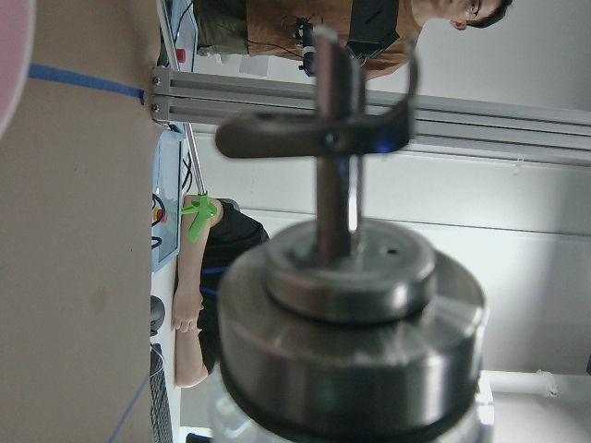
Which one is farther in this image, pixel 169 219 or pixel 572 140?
pixel 169 219

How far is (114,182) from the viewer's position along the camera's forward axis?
44.9 cm

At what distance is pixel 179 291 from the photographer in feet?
3.91

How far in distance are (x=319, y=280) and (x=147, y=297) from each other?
1.714 feet

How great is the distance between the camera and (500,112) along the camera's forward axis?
54.5 cm

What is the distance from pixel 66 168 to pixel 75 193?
2.6 centimetres

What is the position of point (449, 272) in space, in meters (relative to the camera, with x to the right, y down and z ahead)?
(0.061, 0.021, 0.172)

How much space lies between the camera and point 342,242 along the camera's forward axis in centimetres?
15.2

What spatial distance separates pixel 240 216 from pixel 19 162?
1.09 meters

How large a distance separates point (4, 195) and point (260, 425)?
0.23m

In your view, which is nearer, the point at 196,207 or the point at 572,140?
the point at 572,140

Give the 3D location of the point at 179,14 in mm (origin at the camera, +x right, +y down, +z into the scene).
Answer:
(-248, -436, 903)

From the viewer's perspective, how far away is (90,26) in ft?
1.20

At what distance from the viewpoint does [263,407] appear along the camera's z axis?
0.445 ft

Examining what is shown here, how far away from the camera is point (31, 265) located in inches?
12.14

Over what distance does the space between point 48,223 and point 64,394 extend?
0.16 m

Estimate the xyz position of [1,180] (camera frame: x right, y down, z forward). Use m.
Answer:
(-0.184, -0.025, 0.266)

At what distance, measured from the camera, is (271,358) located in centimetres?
13.1

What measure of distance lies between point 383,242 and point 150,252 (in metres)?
0.49

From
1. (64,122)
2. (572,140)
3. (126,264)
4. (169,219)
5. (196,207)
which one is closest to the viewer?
(64,122)

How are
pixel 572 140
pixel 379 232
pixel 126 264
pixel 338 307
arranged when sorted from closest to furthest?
pixel 338 307, pixel 379 232, pixel 126 264, pixel 572 140

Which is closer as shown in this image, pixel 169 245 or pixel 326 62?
pixel 326 62

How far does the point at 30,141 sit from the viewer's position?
0.29 meters
